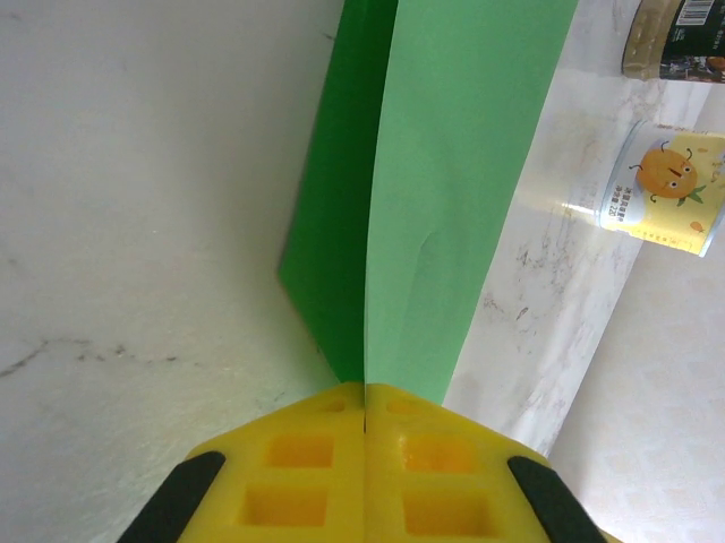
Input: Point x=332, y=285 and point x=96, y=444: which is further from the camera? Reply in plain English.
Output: Checking point x=332, y=285 against point x=96, y=444, the farther from the camera turns out to be point x=332, y=285.
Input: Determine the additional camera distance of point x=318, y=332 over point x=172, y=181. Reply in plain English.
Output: In this image, point x=318, y=332 is behind point x=172, y=181 by roughly 3.8 cm.
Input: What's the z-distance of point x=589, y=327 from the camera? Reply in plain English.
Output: The photo places point x=589, y=327 at a depth of 45.7 cm.
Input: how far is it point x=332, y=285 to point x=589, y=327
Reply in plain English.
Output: The straight-line distance between point x=332, y=285 and point x=589, y=327 is 43.7 cm.
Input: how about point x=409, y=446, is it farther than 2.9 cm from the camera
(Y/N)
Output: Y.
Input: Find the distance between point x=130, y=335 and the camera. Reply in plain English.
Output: From the lens, point x=130, y=335 is about 6.7 cm away.
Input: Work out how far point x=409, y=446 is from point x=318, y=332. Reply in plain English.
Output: distance from point x=409, y=446 to point x=318, y=332 is roughly 3.9 cm
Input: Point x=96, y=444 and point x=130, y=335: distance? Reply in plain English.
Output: The vector from point x=96, y=444 to point x=130, y=335 has a length of 1.9 cm.
